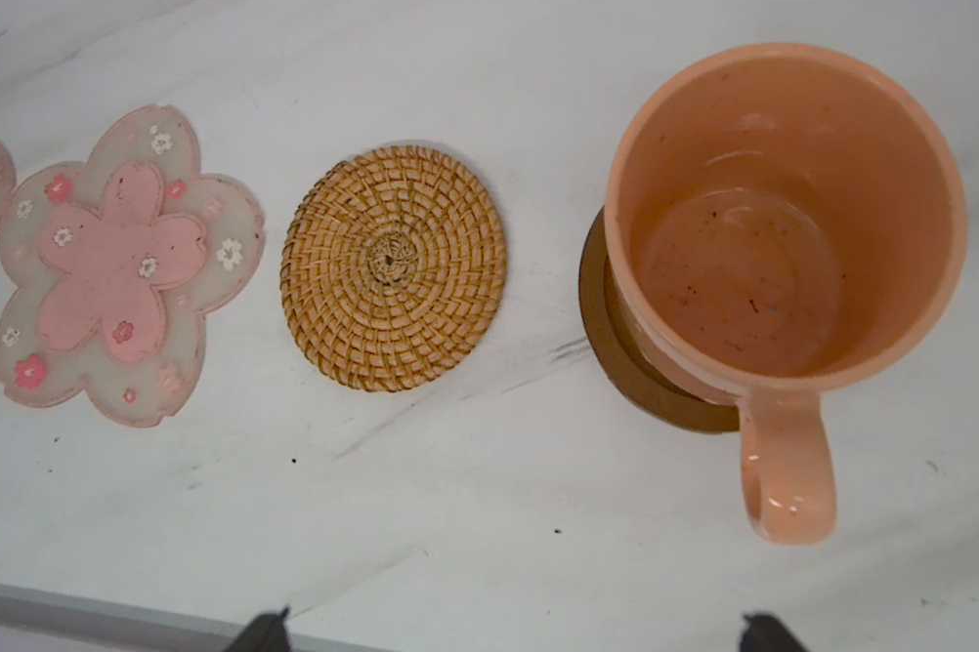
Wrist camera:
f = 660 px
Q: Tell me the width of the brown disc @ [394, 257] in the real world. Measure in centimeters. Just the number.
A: 10.6
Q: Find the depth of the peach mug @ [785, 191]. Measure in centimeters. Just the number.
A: 24.5
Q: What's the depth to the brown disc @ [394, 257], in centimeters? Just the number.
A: 29.6
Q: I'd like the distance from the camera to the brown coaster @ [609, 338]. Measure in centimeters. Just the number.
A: 26.4
